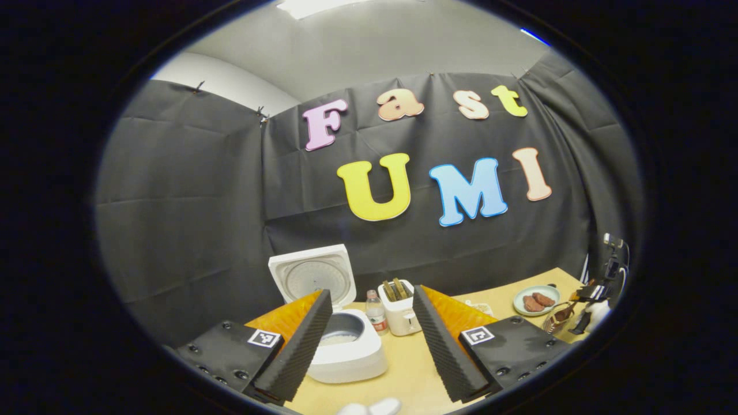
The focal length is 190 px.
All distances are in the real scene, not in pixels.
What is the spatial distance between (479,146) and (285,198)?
3.611ft

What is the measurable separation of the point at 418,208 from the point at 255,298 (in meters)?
1.016

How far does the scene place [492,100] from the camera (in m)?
0.699

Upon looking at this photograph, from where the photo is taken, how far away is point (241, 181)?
87.2cm

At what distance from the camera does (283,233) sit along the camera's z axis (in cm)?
98.8

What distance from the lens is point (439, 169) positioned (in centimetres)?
79.4

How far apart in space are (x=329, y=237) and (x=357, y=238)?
0.492 feet

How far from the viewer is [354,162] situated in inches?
35.34

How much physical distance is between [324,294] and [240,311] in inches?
36.51

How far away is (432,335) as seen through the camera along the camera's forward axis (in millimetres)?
84

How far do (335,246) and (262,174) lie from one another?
2.795ft

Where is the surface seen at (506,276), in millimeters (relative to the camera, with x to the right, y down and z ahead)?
(724, 402, 716)

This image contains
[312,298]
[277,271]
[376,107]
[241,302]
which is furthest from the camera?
[376,107]

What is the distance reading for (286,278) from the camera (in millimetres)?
505

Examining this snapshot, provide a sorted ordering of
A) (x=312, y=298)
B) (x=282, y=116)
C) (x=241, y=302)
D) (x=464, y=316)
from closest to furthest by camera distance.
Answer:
1. (x=464, y=316)
2. (x=312, y=298)
3. (x=241, y=302)
4. (x=282, y=116)

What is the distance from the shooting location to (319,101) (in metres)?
0.964

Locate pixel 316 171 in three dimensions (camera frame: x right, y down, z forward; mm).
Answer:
(-286, -233, 948)

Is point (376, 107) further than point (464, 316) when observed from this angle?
Yes

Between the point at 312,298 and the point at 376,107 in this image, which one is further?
the point at 376,107

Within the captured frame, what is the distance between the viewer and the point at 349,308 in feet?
2.754

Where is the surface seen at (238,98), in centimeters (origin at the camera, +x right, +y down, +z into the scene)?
(-142.3, -137.0, 124.9)

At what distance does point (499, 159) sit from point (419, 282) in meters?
0.811
